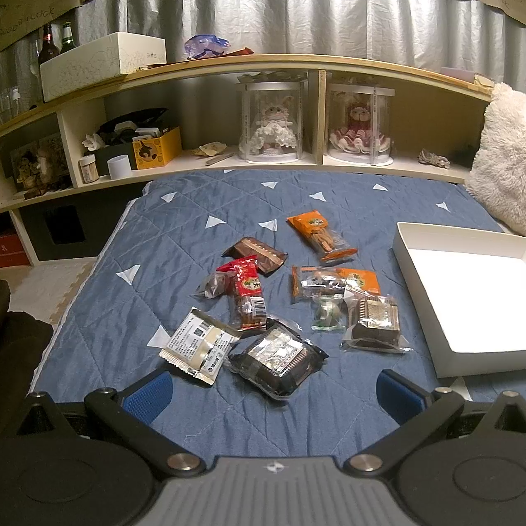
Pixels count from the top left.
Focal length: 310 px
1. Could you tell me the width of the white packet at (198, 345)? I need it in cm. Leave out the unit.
6.3
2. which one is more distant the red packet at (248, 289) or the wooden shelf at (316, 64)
wooden shelf
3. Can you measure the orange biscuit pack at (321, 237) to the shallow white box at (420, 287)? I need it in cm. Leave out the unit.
18.0
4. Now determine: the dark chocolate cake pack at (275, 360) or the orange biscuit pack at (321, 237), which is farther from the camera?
orange biscuit pack
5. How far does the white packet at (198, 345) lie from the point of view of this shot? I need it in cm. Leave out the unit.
33.1
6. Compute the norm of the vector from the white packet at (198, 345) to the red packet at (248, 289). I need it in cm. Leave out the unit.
10.4
